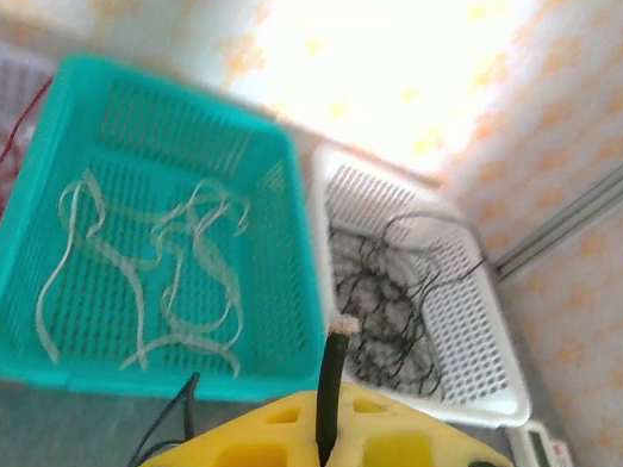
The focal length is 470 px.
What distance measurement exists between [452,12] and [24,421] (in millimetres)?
573

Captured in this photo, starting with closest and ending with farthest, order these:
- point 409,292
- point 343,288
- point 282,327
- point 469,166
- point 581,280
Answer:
point 282,327
point 343,288
point 409,292
point 469,166
point 581,280

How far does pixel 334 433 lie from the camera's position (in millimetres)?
71

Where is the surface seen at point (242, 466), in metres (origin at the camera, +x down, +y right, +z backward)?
(0.036, -0.011, -0.073)

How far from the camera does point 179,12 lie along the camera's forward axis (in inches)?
19.66

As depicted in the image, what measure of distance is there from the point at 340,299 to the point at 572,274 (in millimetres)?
471

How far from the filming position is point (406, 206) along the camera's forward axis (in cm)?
70.2

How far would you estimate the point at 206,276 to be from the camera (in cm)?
52.2

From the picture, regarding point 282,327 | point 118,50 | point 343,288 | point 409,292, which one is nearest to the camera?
point 282,327

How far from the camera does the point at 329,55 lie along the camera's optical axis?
21.83 inches

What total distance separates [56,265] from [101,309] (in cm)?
5.8

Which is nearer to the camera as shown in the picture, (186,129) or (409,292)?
(186,129)

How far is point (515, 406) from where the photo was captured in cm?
50.3

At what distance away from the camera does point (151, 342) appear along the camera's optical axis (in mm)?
443

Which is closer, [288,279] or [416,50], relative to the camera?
[288,279]

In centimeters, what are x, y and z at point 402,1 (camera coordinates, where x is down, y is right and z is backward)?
(-25.6, 10.0, -51.3)

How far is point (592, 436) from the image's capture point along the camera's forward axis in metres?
0.708

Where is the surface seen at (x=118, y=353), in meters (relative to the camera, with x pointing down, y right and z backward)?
(0.108, -0.173, -0.424)

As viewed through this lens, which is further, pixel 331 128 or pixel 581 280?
pixel 581 280

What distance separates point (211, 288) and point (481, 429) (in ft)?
1.288

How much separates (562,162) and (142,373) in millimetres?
689

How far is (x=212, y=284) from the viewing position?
20.48 inches

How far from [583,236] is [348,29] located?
0.566 m
